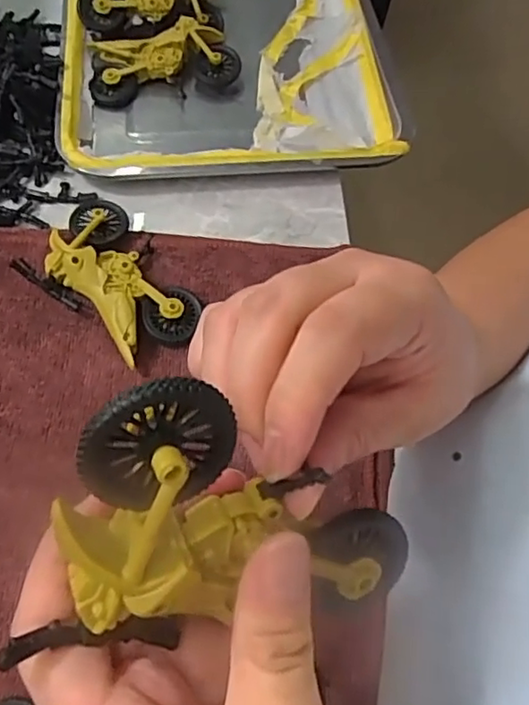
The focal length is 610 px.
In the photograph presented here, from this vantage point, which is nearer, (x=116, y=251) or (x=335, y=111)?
(x=116, y=251)

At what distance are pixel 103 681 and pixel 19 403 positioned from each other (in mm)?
215

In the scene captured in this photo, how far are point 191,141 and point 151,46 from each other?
9.3cm

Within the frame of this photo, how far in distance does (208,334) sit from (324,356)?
4.3 centimetres

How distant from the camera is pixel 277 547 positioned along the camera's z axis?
160 millimetres

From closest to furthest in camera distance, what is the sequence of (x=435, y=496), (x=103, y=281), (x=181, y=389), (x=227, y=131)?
(x=181, y=389), (x=435, y=496), (x=103, y=281), (x=227, y=131)

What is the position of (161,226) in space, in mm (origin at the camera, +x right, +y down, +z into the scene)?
(-72, -89, 410)

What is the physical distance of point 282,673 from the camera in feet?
0.516

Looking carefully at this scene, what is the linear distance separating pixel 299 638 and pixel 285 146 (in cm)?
36.4

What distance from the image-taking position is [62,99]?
0.426 metres

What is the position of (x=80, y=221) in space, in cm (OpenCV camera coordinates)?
(-12.4, -8.9, 39.0)

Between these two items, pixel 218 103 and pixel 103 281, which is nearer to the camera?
pixel 103 281

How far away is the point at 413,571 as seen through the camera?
257mm

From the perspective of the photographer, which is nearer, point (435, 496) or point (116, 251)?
point (435, 496)

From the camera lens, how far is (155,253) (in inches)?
15.36

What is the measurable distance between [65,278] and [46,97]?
0.158 m

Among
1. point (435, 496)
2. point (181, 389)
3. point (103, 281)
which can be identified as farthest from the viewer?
point (103, 281)

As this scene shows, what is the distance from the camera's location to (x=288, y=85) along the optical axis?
0.477 metres

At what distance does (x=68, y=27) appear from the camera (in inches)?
18.09

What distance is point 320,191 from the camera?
436 mm

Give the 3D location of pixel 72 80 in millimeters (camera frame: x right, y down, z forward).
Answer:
(-148, -210, 436)

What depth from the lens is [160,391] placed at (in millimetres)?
137
